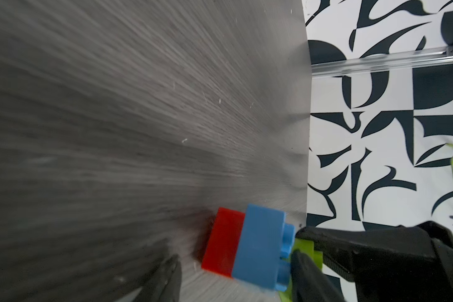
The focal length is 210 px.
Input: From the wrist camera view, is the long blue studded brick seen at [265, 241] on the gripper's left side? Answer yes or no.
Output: no
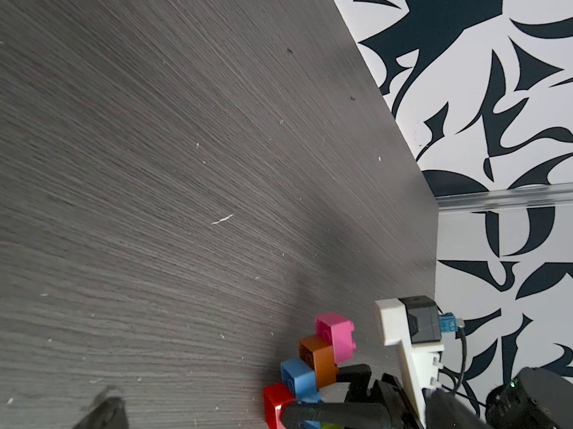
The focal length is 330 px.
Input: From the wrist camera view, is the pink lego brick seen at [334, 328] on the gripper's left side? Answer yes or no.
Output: no
